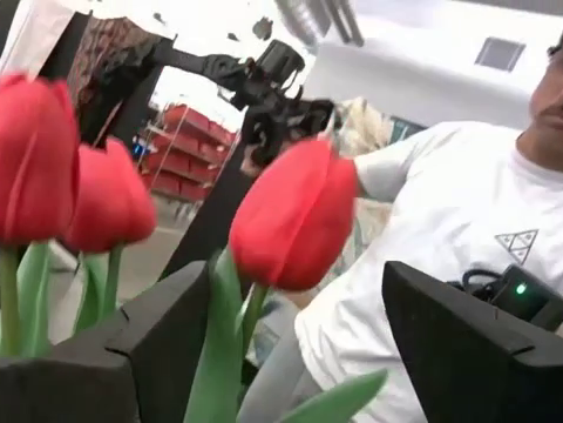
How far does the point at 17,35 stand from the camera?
319.6 centimetres

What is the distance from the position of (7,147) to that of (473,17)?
3.819 m

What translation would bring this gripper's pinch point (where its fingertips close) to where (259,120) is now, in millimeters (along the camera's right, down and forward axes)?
(-44, -177, 550)

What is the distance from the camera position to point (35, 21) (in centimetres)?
313.3

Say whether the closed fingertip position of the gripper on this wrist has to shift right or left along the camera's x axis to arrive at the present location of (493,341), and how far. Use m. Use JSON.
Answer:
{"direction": "right", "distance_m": 0.030}

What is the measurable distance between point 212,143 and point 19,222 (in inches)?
216.96

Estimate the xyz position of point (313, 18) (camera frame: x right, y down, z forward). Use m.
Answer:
(0.304, -1.831, 3.622)

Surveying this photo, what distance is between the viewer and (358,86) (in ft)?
11.436

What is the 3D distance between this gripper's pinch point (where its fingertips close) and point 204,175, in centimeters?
561.2

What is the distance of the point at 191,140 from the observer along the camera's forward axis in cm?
520.8

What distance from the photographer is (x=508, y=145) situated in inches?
28.52

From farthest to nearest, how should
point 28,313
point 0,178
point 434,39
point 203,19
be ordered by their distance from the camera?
point 203,19, point 434,39, point 28,313, point 0,178

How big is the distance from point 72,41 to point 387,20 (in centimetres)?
271.6

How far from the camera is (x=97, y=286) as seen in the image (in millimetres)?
140

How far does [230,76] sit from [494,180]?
517 millimetres

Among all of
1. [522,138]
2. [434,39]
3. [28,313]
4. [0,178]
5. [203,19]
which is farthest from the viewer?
[203,19]

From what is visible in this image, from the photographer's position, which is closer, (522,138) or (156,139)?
(522,138)

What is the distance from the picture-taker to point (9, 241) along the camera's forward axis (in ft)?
0.330

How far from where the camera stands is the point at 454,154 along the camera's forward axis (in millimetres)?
763

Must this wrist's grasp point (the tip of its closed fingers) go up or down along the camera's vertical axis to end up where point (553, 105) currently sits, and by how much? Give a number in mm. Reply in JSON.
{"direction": "up", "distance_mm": 187}

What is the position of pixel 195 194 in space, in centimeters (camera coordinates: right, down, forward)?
(-127.9, -25.0, 558.6)

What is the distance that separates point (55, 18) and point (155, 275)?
7.642 feet

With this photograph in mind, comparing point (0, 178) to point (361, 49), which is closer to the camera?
point (0, 178)

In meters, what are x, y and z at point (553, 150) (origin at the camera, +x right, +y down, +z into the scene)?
(0.456, -0.101, 0.651)

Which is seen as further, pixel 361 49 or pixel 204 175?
pixel 204 175

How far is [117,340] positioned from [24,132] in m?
0.065

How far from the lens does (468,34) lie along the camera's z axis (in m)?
3.169
